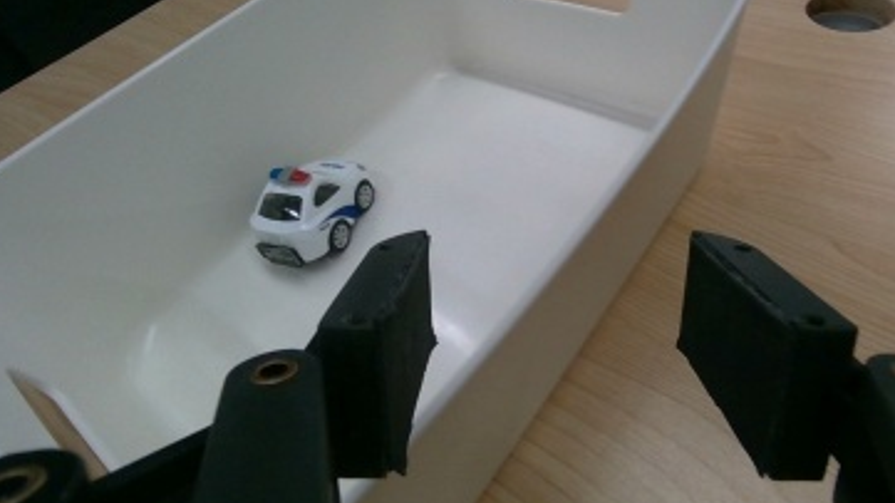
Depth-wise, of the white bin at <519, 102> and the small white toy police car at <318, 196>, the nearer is the small white toy police car.
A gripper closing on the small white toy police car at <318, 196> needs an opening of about 5.7 centimetres.
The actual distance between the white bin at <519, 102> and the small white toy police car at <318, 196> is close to 12.9 centimetres.
